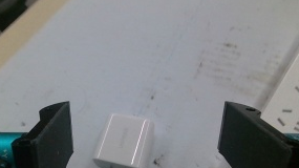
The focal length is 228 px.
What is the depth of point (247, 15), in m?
0.311
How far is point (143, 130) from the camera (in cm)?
20.7
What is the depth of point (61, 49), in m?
0.317
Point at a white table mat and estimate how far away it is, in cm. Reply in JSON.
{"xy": [176, 51], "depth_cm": 29.0}
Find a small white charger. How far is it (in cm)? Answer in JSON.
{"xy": [124, 145], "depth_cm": 20.1}
